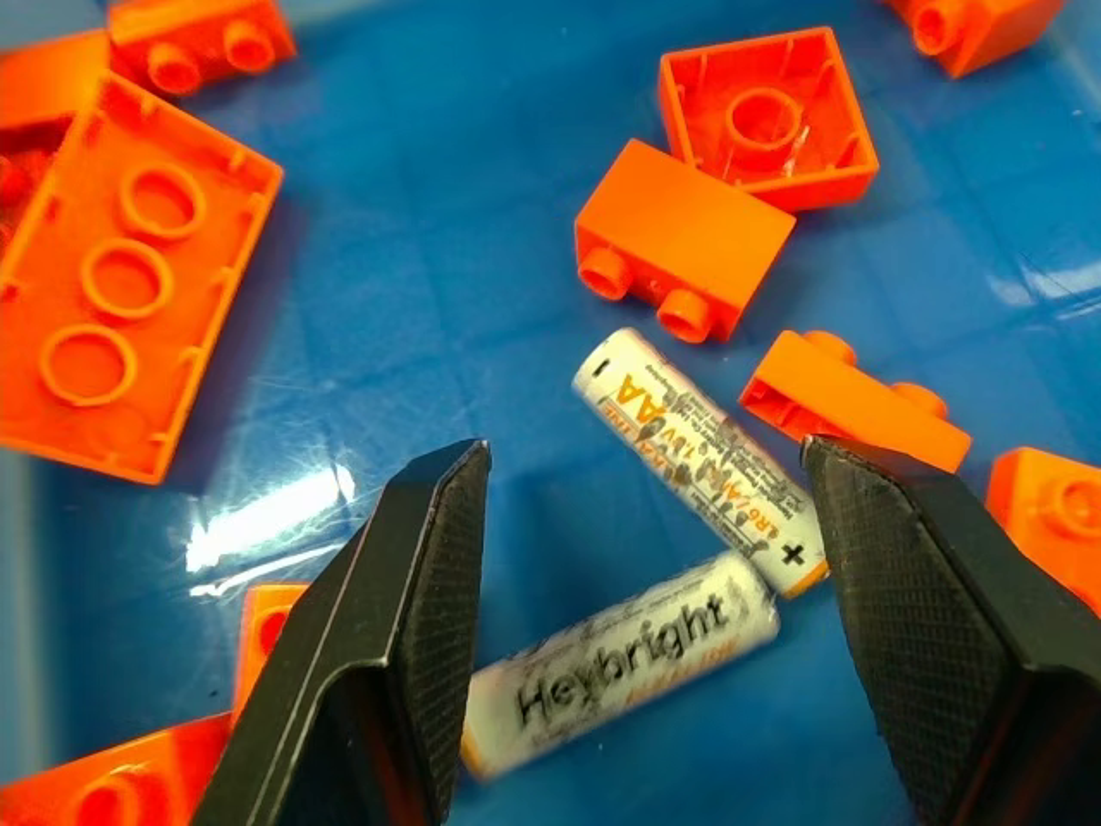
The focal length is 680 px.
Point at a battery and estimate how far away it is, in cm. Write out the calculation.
Pixel: (644, 646)
Endpoints: (589, 621), (631, 705)
Span in the image = √((631 - 589)² + (705 - 621)²) = 94 px
True span ≈ 1.4 cm
Depth = focal length × true span / span in the image = 680 × 1.4 / 94 = 10.1 cm
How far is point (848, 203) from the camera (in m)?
0.136
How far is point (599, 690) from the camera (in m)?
0.103
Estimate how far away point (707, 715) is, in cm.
10.9
